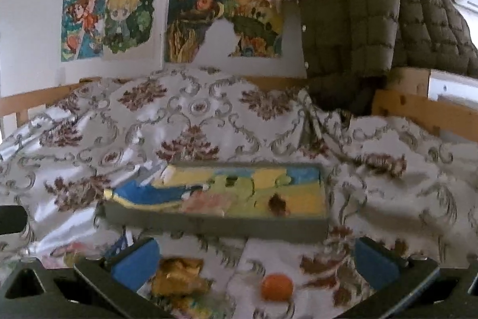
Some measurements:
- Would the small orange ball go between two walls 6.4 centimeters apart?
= Yes
